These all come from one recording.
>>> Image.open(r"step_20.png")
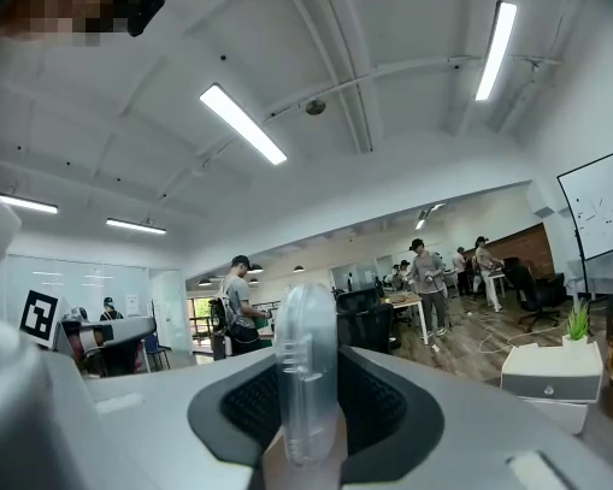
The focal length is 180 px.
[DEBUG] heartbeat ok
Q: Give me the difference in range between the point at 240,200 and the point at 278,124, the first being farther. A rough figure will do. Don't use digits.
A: five feet
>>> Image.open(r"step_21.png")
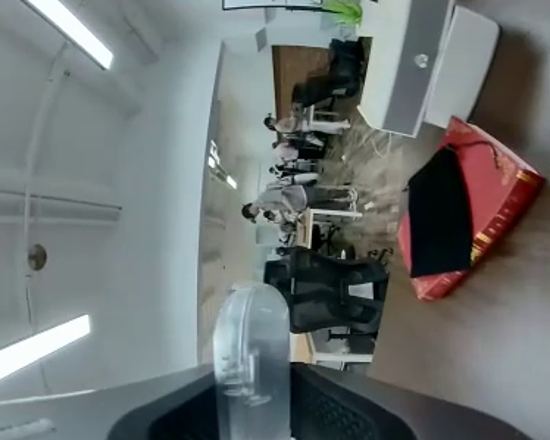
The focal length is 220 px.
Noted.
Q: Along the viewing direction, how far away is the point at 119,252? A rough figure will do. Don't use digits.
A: nine feet
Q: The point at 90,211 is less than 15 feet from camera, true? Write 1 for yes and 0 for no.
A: 1
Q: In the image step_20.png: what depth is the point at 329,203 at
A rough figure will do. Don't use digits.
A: ten feet
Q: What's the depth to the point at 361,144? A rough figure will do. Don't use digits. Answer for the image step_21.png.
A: ten feet
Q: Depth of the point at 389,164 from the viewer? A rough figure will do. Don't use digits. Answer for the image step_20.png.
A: nine feet
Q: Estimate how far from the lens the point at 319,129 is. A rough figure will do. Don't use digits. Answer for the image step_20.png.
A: nine feet
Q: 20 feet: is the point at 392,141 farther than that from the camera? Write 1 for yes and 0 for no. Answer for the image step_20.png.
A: 0
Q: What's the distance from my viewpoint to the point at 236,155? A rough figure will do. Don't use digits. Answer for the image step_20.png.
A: ten feet
